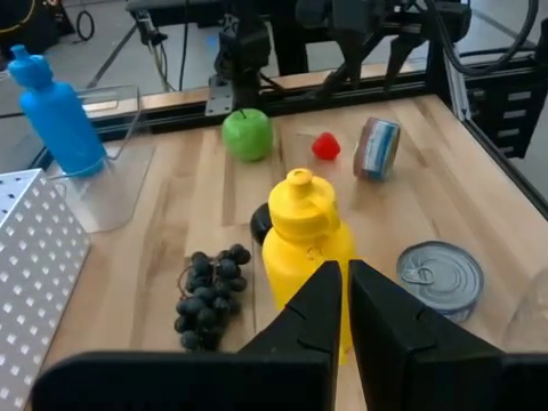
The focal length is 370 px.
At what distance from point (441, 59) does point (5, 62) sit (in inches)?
176.70

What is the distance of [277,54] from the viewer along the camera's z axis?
989 millimetres

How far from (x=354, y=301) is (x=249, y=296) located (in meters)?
0.334

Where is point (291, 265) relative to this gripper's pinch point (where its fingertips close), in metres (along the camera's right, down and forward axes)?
(-0.008, 0.022, 0.155)

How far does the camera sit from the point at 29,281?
0.389 m

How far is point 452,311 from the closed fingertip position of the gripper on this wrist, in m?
0.274

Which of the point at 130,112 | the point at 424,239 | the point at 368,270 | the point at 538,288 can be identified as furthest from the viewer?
the point at 130,112

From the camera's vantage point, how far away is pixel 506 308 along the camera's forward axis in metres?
0.348

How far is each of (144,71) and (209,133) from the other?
3035 millimetres

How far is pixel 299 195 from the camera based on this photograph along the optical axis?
24.0 cm

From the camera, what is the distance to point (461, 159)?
534 millimetres

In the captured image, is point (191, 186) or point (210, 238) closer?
point (210, 238)

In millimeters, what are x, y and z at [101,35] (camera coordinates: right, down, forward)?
(-1889, -1866, 4260)

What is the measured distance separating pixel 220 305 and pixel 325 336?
1.056 feet

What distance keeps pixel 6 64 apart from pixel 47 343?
4.431 m

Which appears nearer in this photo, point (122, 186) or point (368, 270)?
point (368, 270)

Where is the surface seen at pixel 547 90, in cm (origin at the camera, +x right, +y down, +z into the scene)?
(54.2, -22.8, 68.0)

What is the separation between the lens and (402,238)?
0.438m

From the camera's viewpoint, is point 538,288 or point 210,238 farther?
point 210,238

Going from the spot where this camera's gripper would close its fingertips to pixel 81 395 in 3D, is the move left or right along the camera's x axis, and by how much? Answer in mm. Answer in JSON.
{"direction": "left", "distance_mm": 39}

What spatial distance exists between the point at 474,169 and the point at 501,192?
5.7 cm

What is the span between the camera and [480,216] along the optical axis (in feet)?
1.457

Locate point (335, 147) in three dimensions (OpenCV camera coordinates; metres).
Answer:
(0.095, -0.089, 0.566)

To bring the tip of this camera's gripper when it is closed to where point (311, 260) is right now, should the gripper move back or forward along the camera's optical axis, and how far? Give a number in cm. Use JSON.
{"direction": "forward", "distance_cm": 14.8}

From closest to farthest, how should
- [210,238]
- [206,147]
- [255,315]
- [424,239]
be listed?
[255,315]
[424,239]
[210,238]
[206,147]

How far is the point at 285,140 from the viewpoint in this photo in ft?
2.098

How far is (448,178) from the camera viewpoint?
0.506 metres
